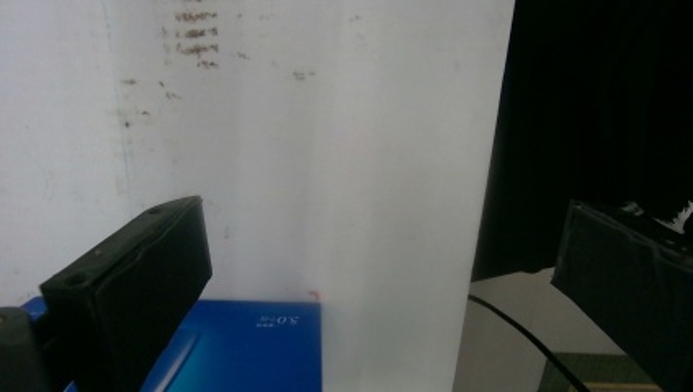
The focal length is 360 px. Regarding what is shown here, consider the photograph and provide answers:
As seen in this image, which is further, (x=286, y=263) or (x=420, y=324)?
(x=420, y=324)

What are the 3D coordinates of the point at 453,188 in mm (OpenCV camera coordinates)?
(92, -7, 306)

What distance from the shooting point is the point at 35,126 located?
26.5cm

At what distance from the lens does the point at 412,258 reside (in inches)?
12.61

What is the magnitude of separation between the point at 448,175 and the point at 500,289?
962mm

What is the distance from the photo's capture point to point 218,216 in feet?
0.969

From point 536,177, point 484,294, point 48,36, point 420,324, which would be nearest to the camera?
point 48,36

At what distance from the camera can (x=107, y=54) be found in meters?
0.256

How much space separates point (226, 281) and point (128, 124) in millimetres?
150

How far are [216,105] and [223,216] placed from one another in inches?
3.54

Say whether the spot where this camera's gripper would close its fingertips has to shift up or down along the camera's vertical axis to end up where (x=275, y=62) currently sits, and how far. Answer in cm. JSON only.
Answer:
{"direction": "up", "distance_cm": 10.8}

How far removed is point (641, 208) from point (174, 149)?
459 millimetres

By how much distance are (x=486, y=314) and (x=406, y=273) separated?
96.0 centimetres

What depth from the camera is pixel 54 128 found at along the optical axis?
0.875 feet

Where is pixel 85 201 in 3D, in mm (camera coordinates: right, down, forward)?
(-210, 4, 283)

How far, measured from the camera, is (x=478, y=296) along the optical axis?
1.117 m

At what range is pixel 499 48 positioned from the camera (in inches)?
10.94

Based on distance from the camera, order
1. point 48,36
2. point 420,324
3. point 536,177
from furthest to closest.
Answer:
point 536,177, point 420,324, point 48,36

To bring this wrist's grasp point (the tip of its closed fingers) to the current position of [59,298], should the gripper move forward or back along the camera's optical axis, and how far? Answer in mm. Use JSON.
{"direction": "back", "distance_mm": 58}

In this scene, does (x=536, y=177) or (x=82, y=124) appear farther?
(x=536, y=177)

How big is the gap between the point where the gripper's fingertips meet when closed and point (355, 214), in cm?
19.1

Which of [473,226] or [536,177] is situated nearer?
[473,226]

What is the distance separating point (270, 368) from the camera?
0.806ft

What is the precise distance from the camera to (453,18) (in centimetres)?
26.9

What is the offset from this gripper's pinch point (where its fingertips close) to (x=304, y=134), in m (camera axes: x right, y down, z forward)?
(-0.043, -0.057, 0.170)

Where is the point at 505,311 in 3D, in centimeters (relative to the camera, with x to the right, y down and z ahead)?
(51.7, 37.4, 115.0)

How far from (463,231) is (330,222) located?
119 mm
